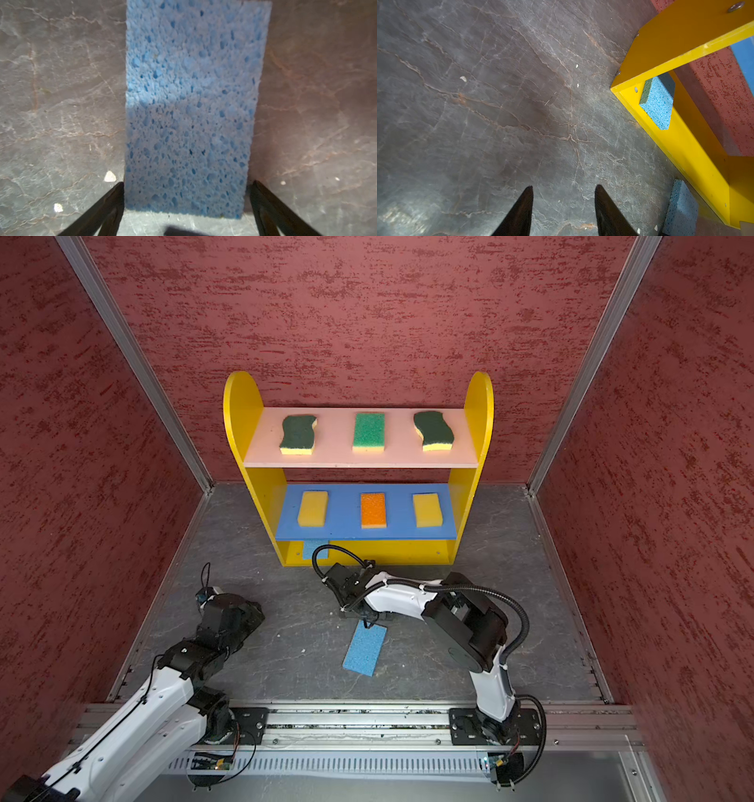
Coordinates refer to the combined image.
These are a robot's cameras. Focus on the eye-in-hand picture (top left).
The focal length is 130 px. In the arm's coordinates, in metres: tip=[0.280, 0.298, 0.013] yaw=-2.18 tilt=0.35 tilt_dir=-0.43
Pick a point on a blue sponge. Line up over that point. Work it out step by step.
Blue sponge: at (188, 102)
Spot straight below the gripper: (184, 191)
Offset right in the image ≈ 0.003 m
Offset up in the image ≈ 0.059 m
Image right, in the arm's axes = (cos(yaw), sin(yaw)) = (cos(-2.18), sin(-2.18)) = (-0.572, -0.820)
Image up, in the arm's axes = (-sin(yaw), cos(yaw)) = (0.820, -0.572)
Move = offset right × image right + offset up × image up = 0.003 × (-0.572, -0.820) + 0.059 × (0.820, -0.572) = (0.047, -0.036) m
New position = tip + move = (0.280, 0.298) + (0.047, -0.036) = (0.327, 0.262) m
Distance to move = √(0.047² + (-0.036)²) = 0.059 m
Already lined up (within 0.02 m)? 0.059 ≥ 0.02, so no
